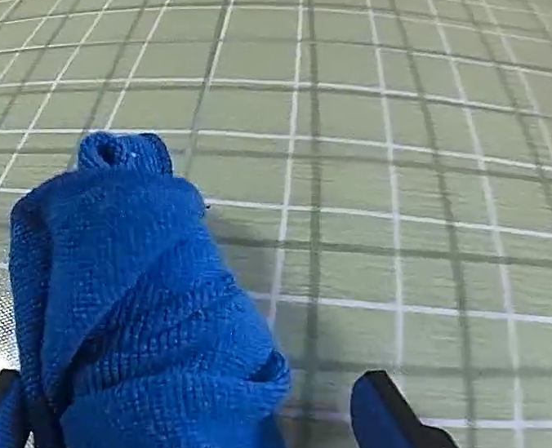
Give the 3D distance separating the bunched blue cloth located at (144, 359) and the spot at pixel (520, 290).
About 4.5in apart.
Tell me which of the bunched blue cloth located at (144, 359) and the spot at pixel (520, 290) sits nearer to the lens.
The bunched blue cloth located at (144, 359), by the look of it.
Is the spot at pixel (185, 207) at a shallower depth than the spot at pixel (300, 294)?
yes
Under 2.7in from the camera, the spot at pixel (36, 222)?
no
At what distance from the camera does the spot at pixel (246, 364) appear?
3.8in, roughly.
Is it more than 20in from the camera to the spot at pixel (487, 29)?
no
